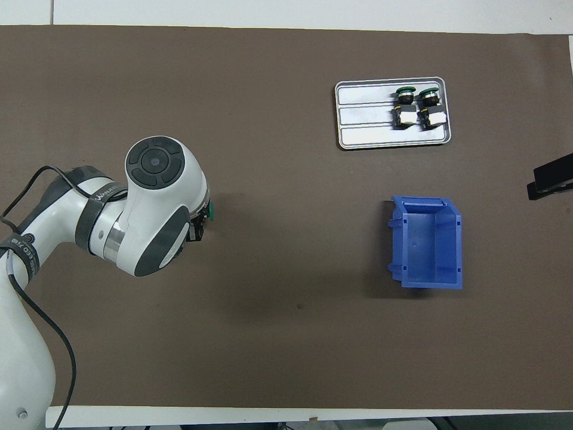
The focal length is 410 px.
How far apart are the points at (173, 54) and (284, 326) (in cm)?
62.3
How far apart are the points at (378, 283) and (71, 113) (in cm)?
73.8
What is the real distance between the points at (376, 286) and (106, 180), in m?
0.591
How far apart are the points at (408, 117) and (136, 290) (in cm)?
66.3
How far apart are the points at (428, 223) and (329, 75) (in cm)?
37.6
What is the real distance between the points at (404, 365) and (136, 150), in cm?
69.1
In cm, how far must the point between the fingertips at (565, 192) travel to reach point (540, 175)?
8.8
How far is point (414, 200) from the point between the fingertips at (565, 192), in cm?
31.9
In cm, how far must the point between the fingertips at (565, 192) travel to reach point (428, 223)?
33.6
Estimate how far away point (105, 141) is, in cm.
87.3
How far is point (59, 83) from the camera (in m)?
0.877
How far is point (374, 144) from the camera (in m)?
0.865
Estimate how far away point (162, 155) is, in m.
0.478
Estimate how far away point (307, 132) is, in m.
0.872
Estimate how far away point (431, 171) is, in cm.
86.2
